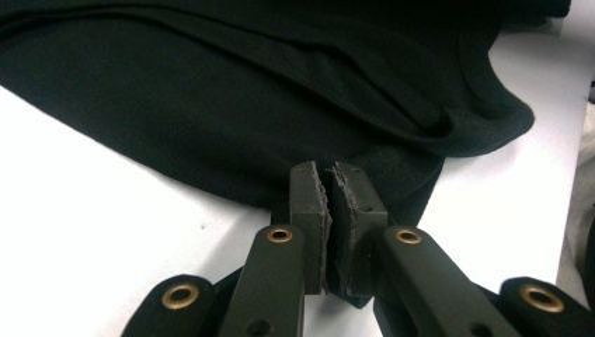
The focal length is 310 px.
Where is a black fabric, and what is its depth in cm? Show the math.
Pixel: (230, 89)
Edges: (48, 112), (531, 112)
Span in the image = 531 - 48 = 483 px
Physical span ≈ 21.1 cm
Distance from the camera = focal length × physical span / span in the image = 310 × 21.1 / 483 = 13.5 cm
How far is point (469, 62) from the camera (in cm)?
16.4
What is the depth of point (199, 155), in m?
0.129
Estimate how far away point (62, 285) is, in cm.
10.3
